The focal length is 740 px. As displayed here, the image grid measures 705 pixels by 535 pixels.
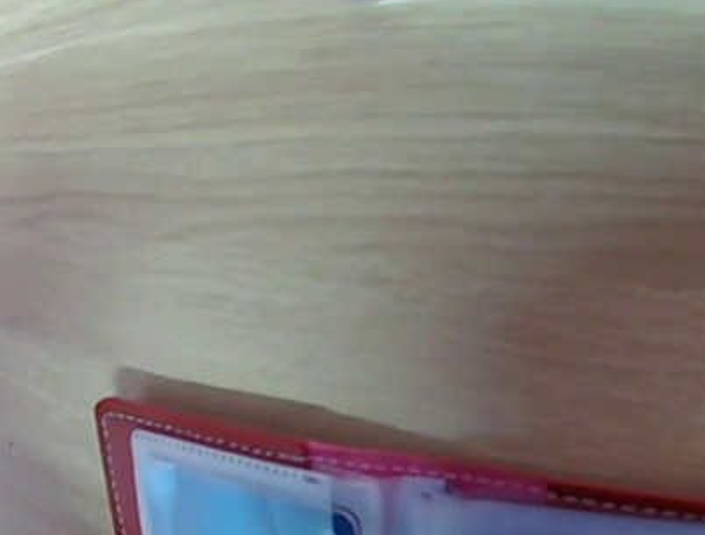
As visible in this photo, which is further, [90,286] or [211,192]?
[90,286]

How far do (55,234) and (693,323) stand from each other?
14.6 cm

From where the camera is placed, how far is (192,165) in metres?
0.145

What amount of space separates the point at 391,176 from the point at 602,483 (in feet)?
0.193

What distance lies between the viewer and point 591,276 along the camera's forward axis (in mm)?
103

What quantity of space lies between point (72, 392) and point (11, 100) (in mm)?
81

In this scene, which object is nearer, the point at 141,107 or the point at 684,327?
the point at 684,327

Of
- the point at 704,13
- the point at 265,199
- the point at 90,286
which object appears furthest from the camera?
the point at 90,286

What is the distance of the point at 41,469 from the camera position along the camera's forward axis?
18.5 centimetres

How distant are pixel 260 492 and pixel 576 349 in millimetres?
61

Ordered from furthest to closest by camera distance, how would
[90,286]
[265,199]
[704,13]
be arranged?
[90,286]
[265,199]
[704,13]

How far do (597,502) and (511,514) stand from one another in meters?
0.013

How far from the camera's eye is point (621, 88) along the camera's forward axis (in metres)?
0.099

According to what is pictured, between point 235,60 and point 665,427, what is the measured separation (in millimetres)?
101

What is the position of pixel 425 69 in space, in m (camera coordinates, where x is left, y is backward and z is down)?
(-0.011, -0.116, -0.032)

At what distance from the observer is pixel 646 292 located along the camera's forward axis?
9.9 cm

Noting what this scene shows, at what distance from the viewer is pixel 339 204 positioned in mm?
126

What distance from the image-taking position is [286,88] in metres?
0.131

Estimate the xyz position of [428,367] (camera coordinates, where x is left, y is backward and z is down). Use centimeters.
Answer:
(-1.2, -11.8, 1.6)

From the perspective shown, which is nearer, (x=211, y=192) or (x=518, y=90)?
(x=518, y=90)

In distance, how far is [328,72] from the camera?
126 mm

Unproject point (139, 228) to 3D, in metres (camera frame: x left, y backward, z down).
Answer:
(0.046, -0.154, -0.009)

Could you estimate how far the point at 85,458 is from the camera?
172 mm
